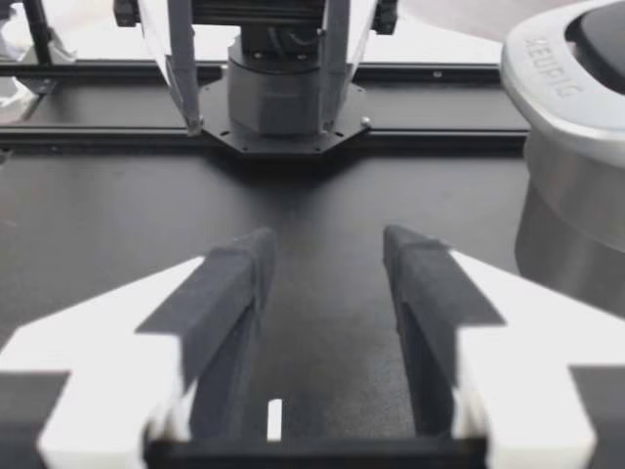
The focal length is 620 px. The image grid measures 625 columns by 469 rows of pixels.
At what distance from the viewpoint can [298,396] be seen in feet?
1.491

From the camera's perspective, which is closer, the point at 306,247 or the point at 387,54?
the point at 306,247

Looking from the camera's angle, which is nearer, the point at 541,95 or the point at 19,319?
the point at 541,95

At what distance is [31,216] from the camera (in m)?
0.608

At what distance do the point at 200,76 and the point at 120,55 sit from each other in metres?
0.124

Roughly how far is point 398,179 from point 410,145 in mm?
69

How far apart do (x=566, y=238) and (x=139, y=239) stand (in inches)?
16.87

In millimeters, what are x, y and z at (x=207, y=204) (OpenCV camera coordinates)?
(-103, -39, 628)

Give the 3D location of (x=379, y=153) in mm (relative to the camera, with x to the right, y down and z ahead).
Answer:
(79, -102, 709)

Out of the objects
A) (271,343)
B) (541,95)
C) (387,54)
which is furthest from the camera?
(387,54)

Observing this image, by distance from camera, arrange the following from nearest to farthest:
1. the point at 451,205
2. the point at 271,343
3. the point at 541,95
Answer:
1. the point at 541,95
2. the point at 271,343
3. the point at 451,205

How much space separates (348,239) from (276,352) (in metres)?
0.151

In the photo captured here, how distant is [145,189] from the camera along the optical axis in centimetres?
64.6

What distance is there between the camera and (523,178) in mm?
678

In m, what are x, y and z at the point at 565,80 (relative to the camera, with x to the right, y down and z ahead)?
(0.090, -0.057, 0.218)

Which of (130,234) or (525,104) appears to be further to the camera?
(130,234)

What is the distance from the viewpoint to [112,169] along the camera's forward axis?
26.47 inches

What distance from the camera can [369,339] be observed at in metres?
0.498

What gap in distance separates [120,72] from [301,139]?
0.314 m

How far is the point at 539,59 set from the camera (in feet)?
0.760

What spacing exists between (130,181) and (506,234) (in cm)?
38.8

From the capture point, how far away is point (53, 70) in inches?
32.77

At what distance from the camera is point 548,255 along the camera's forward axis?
0.848 ft
